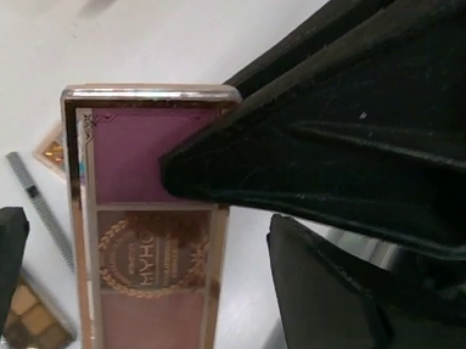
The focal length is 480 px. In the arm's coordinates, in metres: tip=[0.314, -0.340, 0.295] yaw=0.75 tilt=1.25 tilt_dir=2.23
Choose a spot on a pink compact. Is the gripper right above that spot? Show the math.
Pink compact: pixel (151, 246)
Going straight down, the gripper lands at: (143, 224)
Gap right in the picture ≈ 0.002 m
Gap up in the picture ≈ -0.007 m
Picture right, in the arm's axes = (cos(yaw), sin(yaw)) = (cos(0.75), sin(0.75)) = (0.732, 0.682)
Picture up, in the arm's axes = (-sin(yaw), cos(yaw)) = (-0.682, 0.732)
Move = gap right * picture right + gap up * picture up = 0.002 * (0.732, 0.682) + (-0.007) * (-0.682, 0.732) = (0.006, -0.004) m
New position = tip + move = (0.314, -0.340) + (0.006, -0.004) = (0.320, -0.344) m
Length of the move = sqrt(0.006^2 + (-0.004)^2) = 0.007 m
Lined up (within 0.02 m)? 0.007 < 0.02, so yes
